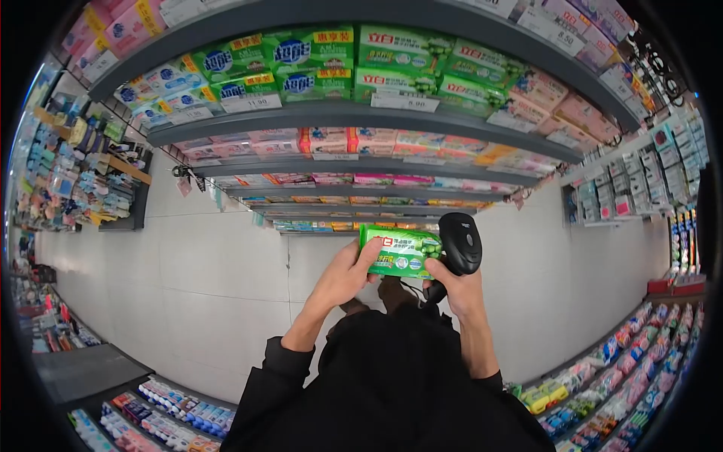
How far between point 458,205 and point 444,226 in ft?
2.054

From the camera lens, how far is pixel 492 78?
244 millimetres

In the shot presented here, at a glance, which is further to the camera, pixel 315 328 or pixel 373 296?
pixel 373 296

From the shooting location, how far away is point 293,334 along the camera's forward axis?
1.059 feet

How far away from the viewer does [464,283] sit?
30.8 cm

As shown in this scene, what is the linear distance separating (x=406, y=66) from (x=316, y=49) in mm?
115

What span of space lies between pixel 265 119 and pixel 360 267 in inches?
12.34

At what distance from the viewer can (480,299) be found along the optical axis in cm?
30.7

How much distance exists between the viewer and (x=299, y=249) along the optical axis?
1.464 m

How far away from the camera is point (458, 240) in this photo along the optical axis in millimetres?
307

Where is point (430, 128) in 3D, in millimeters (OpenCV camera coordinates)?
(129, -178, 405)

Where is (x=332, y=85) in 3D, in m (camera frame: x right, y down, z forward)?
(-0.043, -0.192, 0.285)

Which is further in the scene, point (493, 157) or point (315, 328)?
point (493, 157)

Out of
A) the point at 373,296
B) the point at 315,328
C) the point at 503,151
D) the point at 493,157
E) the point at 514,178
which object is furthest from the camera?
the point at 373,296

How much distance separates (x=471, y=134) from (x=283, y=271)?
4.503 feet

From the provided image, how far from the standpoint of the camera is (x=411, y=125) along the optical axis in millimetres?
400

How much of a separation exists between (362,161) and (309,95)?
25.1cm

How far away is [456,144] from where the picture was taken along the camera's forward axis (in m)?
0.446

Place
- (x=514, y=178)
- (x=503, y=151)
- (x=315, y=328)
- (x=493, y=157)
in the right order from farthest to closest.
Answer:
(x=514, y=178) > (x=493, y=157) > (x=503, y=151) > (x=315, y=328)

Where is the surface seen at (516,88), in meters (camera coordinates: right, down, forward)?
(0.245, -0.213, 0.264)

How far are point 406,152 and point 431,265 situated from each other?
273 mm

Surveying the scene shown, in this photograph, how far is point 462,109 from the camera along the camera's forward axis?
320 mm
